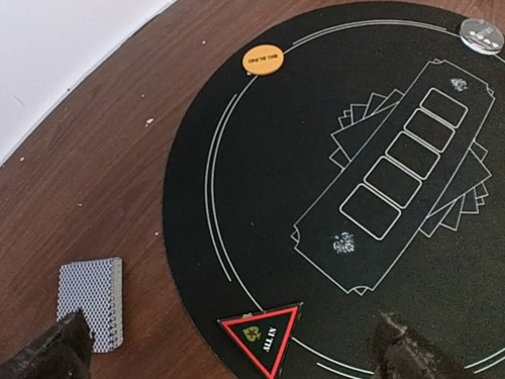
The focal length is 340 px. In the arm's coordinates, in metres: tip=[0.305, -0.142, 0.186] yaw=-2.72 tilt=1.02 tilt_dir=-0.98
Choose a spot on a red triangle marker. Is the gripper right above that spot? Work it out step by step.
Red triangle marker: at (263, 334)
Where the gripper would land: (289, 348)
Offset right in the image ~ -0.020 m
Offset up in the image ~ 0.012 m
Image right, in the arm's axes = (cos(yaw), sin(yaw)) = (cos(-2.72), sin(-2.72)) = (-0.912, -0.409)
Image up, in the arm's axes = (-sin(yaw), cos(yaw)) = (0.409, -0.912)
Move = offset right * image right + offset up * image up = -0.020 * (-0.912, -0.409) + 0.012 * (0.409, -0.912) = (0.023, -0.003) m
Goal = tip + move = (0.305, -0.142) + (0.023, -0.003) = (0.328, -0.145) m
Distance to move = sqrt(0.023**2 + (-0.003)**2) = 0.023 m
Lined up (within 0.02 m)? 0.023 >= 0.02, so no
